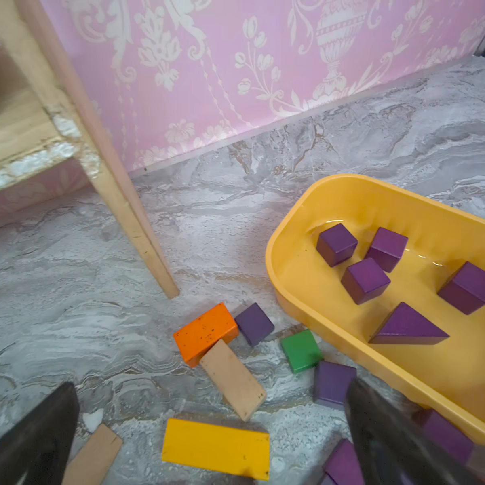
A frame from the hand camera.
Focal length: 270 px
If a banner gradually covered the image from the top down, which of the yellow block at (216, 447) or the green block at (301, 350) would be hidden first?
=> The green block
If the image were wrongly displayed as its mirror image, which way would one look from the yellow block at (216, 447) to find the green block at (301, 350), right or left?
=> Left
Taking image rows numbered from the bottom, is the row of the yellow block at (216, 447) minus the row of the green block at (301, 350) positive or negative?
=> Negative
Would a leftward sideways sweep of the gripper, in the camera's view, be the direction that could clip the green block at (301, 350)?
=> No
